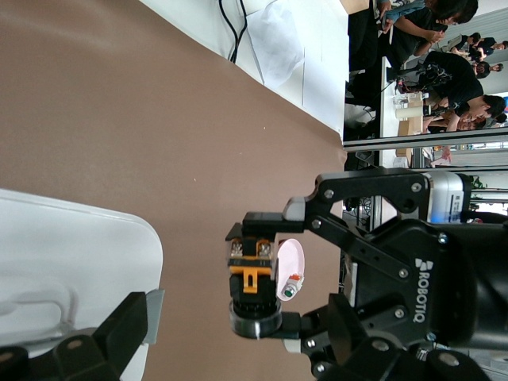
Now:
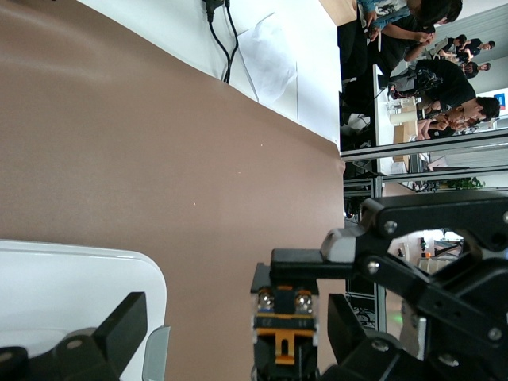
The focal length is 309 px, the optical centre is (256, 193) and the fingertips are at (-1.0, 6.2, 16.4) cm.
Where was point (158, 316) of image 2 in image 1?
[153, 278]
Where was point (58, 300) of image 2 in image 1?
[61, 253]
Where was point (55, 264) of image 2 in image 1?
[59, 218]
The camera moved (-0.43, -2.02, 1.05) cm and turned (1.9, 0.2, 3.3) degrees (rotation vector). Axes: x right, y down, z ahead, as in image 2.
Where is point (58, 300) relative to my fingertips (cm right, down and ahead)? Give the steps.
Match in image 1: (61, 253)
Lens distortion: small
With the camera's turn undone = (61, 253) rotated by (-1.9, -0.2, -3.3) degrees = (62, 275)
Parallax in y = 275 − 300 = -25 px
Pixels from centre = 275 − 193 = 82 px
Depth = (focal length × move down − pixels from centre × move ahead) ÷ parallax = (309 × (-2.02) − 82 × 1.05) ÷ (-25) = (-624.18 − 86.1) ÷ (-25) = -710.28 ÷ (-25) = 28.4 cm
Right of the camera ≈ -18.5 cm
Down from the camera ≈ 9.9 cm
From the fingertips = (right, down, depth) − fingertips = (-18.5, 9.9, 28.4) − (-1.0, 6.2, 16.4) = (-17.5, 3.7, 12.0) cm
Between the fingers? no
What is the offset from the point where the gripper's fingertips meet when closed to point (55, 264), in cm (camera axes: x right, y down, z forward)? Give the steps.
Match in image 1: (59, 218)
Lens distortion: small
With the camera's turn undone = (59, 218) rotated by (-1.9, -0.2, -3.3) degrees = (59, 240)
Parallax in y = 240 − 264 = -24 px
Pixels from centre = 240 − 193 = 47 px
Depth = (focal length × move down − pixels from centre × move ahead) ÷ parallax = (309 × (-2.02) − 47 × 1.05) ÷ (-24) = (-624.18 − 49.35) ÷ (-24) = -673.53 ÷ (-24) = 28.1 cm
Right of the camera ≈ -18.5 cm
Down from the camera ≈ 6.5 cm
From the fingertips = (right, down, depth) − fingertips = (-18.5, 6.5, 28.1) − (-1.0, 6.2, 16.4) = (-17.5, 0.3, 11.7) cm
Between the fingers? no
